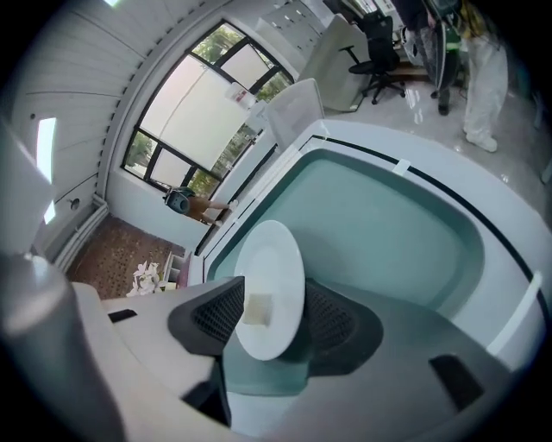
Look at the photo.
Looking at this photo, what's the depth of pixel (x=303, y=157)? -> Roughly 0.21 m.
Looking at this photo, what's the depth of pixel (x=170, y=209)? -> Roughly 2.43 m.
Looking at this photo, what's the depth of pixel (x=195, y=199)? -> Roughly 2.05 m.
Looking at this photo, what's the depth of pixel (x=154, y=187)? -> Roughly 2.25 m.
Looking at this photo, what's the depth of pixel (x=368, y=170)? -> Roughly 0.12 m.
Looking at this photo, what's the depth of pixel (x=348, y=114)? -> Roughly 1.36 m.
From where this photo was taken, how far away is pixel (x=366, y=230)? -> Close to 0.11 m.
